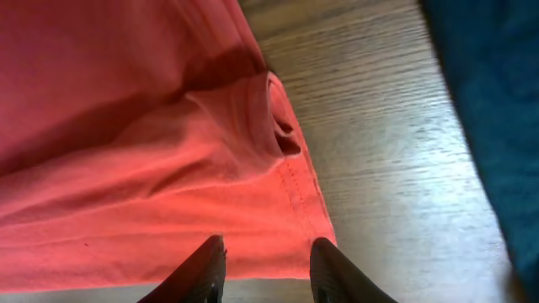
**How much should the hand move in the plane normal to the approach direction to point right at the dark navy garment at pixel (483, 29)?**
right: 7.4 cm, then up: 7.0 cm

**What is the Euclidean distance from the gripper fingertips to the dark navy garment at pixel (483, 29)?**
approx. 10.6 cm

